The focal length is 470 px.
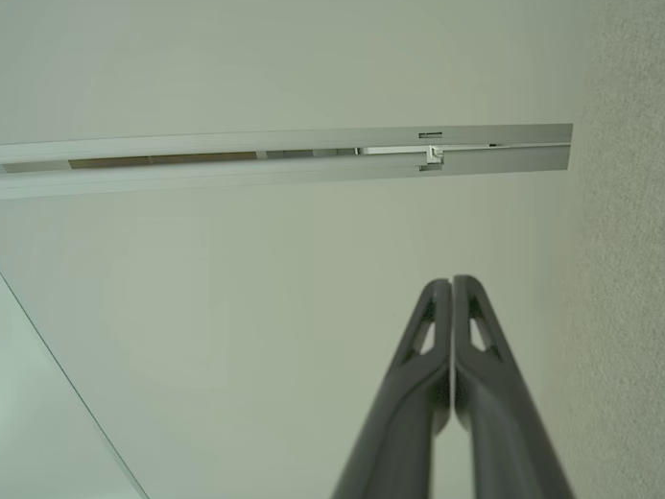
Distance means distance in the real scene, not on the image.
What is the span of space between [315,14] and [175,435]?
2.991ft

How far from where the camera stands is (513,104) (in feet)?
2.146

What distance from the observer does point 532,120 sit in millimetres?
660

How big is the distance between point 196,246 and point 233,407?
388 mm

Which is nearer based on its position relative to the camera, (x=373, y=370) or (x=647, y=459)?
(x=647, y=459)

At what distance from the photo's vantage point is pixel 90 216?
0.865m

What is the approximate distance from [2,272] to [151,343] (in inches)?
10.64

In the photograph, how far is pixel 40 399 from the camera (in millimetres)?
1096

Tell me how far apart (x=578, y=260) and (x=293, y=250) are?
0.555 m

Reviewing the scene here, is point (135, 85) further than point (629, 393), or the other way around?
point (135, 85)

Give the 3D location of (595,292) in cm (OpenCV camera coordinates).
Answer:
(18.5, 3.1, 30.8)

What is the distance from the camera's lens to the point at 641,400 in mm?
240

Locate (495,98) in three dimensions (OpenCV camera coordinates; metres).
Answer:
(0.234, -0.219, 0.655)

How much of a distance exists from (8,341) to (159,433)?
341 mm

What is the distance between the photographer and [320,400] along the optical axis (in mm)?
1025

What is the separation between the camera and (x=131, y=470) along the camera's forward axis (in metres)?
1.199

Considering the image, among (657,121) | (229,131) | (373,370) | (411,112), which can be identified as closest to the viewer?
(657,121)

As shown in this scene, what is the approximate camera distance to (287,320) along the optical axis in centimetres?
92.4

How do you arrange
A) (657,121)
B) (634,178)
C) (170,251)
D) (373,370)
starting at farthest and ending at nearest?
(373,370), (170,251), (634,178), (657,121)

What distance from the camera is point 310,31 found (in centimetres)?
65.7

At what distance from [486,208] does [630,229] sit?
50.4 centimetres

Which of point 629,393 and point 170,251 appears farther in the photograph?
point 170,251

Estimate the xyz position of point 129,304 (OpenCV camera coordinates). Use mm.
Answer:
(-356, 100, 947)
